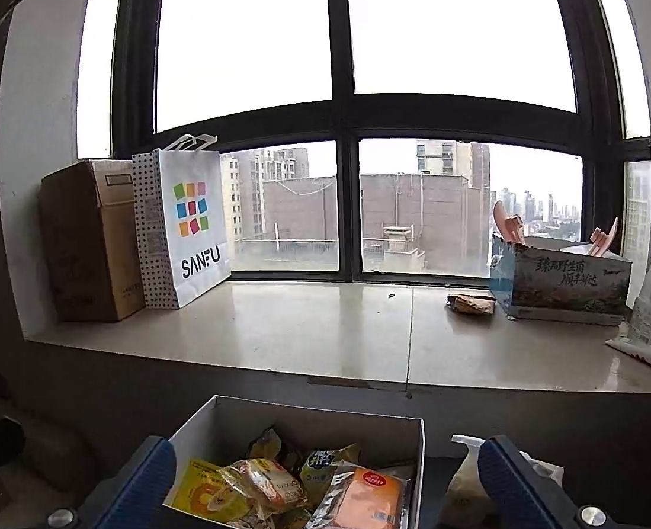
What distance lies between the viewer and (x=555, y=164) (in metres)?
0.864

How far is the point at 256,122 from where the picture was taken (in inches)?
40.34

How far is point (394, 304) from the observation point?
0.808 m

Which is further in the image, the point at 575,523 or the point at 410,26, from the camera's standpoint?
the point at 410,26

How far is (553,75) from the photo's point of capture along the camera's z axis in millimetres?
790

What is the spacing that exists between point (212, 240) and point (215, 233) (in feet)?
0.103

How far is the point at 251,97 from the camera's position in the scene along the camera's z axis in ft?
3.403

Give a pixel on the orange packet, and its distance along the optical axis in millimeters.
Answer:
(368, 503), 285 millimeters

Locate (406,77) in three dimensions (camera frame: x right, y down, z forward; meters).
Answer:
(0.219, -0.529, 0.905)

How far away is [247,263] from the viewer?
1.150 meters

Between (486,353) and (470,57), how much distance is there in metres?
0.807

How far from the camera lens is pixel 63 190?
0.712 metres

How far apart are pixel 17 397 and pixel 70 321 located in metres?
0.368

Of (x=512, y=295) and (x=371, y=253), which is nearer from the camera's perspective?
(x=512, y=295)

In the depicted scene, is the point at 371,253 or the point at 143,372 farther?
the point at 371,253

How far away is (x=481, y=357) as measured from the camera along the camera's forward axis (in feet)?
1.750

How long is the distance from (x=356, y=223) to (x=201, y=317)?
49.3cm

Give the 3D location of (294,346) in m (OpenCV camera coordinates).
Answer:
(-0.052, 0.138, 0.603)
